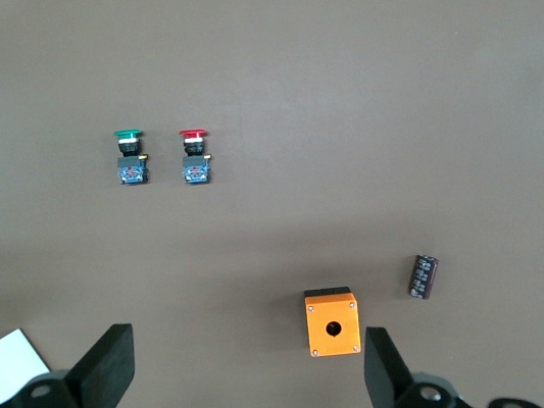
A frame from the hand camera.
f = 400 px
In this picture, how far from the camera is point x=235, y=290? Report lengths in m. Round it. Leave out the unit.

0.63

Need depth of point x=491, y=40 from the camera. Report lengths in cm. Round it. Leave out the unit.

57

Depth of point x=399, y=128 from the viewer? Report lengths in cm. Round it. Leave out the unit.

59

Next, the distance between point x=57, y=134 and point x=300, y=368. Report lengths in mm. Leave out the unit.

530

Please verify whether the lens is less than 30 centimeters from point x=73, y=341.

No

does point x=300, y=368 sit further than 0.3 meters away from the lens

Yes

